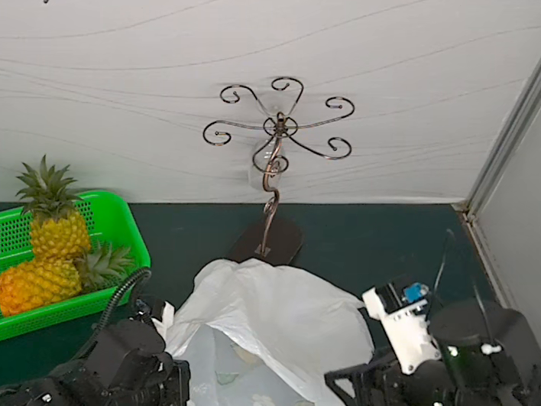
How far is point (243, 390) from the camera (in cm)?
91.7
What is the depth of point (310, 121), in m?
0.911
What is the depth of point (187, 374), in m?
0.669
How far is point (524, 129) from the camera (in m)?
1.086
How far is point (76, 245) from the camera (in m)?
1.053
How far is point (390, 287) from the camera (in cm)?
55.2
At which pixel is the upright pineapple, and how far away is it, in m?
(60, 233), 1.022 m
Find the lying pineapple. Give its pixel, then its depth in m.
(22, 287), 0.966 m
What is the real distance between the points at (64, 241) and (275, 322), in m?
0.412
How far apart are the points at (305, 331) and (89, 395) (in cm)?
46.3
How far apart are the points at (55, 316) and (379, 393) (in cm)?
61.9
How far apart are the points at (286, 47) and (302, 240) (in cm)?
37.6
